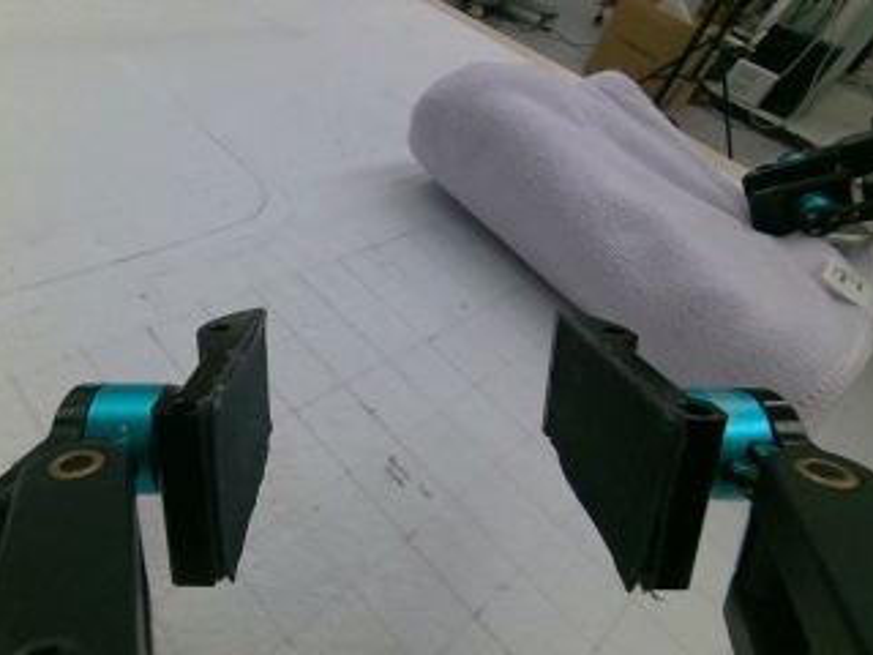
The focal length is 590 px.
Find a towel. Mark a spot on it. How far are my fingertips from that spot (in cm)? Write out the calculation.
Where the fingertips would meet: at (403, 366), depth ≈ 11.4 cm
Towel: at (620, 206), depth ≈ 21.6 cm
Forward = object depth − fingertip depth = 21.6 − 11.4 = 10.2 cm
Right of the fingertips ≈ 8.8 cm
Down from the fingertips ≈ -5.2 cm
Total distance = √(forward² + right² + down²) = √(10.2² + 8.8² + (-5.2)²) = 14.4 cm
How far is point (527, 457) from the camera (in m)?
0.18
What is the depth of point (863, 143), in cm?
28.3
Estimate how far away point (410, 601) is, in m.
0.14
